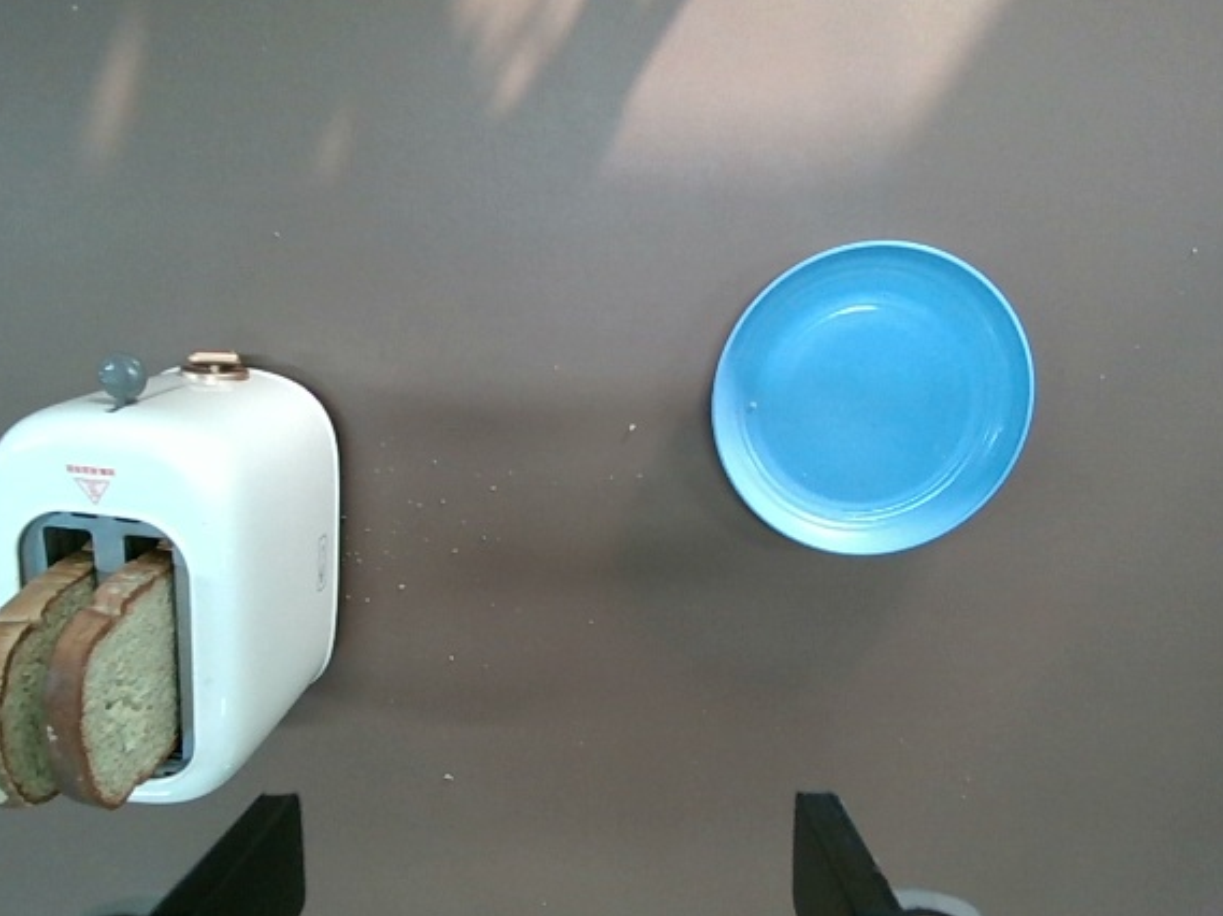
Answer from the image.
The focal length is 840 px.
how wide the blue plate is?
The blue plate is approximately 0.200 m in width.
nearer the camera? the white toaster or the blue plate
In this photo, of the white toaster and the blue plate, the one closer to the camera is the white toaster.
